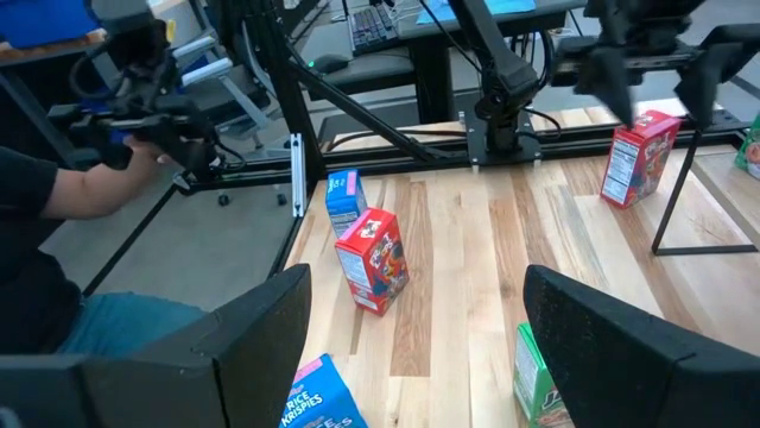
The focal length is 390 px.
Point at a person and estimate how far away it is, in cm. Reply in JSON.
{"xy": [48, 214], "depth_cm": 60.1}
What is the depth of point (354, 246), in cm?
43.6
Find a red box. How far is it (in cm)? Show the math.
Location: (641, 156)
Endpoints: (619, 207), (653, 110)
Size in the image = √((653 − 619)² + (207 − 110)²) = 103 px
True size ≈ 14.2 cm
Distance = focal length × true size ÷ size in the image = 390 × 14.2 ÷ 103 = 53.8 cm
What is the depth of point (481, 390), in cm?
41.0
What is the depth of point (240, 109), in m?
2.00
